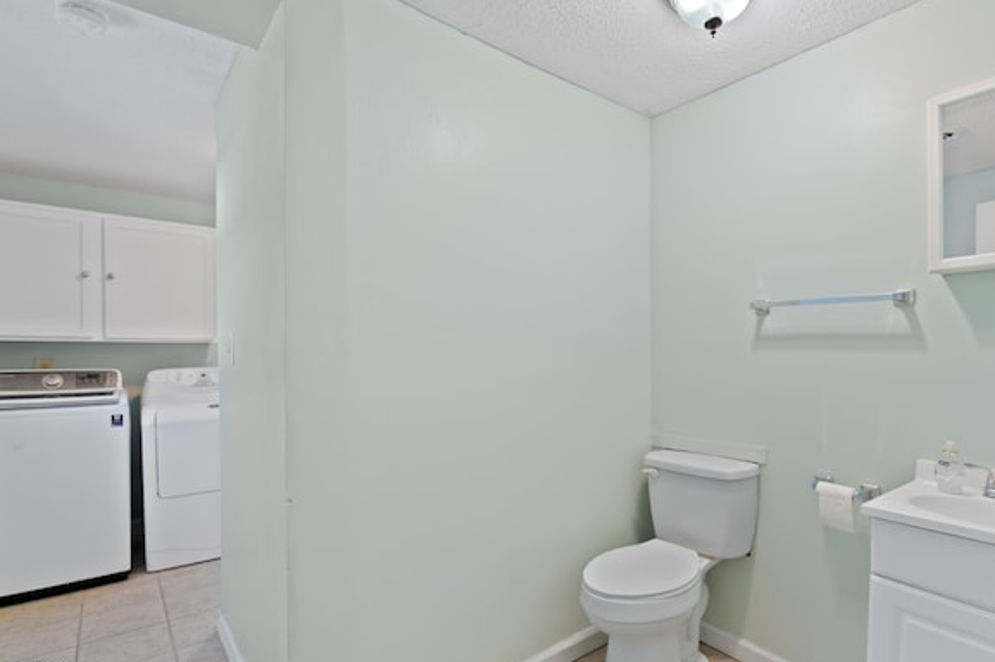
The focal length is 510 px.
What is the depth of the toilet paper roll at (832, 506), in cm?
163.7
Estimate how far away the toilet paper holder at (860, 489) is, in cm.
166.0
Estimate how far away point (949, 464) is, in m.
1.446
